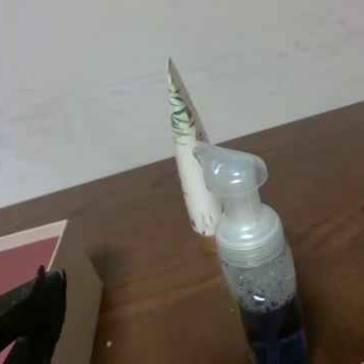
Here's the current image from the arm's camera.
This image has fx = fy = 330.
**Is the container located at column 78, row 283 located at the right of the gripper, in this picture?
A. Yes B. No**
B. No

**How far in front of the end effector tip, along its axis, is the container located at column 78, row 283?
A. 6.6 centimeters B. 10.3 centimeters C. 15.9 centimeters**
C. 15.9 centimeters

